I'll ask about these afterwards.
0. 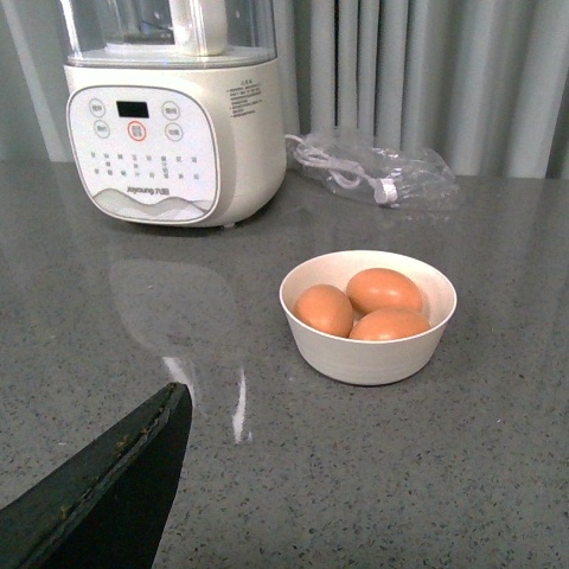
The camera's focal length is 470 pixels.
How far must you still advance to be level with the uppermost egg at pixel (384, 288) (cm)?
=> 22.2cm
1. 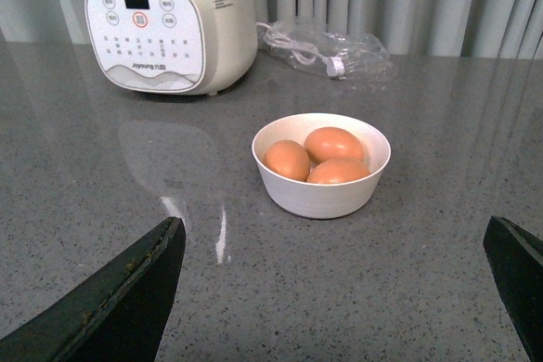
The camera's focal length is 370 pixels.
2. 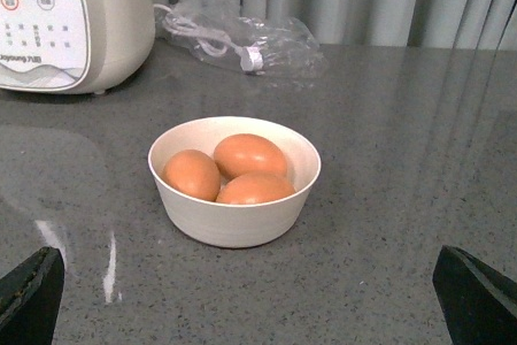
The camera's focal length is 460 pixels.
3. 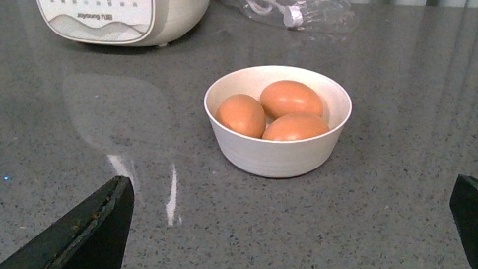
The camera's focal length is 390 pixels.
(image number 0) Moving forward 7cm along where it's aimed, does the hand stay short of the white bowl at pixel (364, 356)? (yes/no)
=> yes
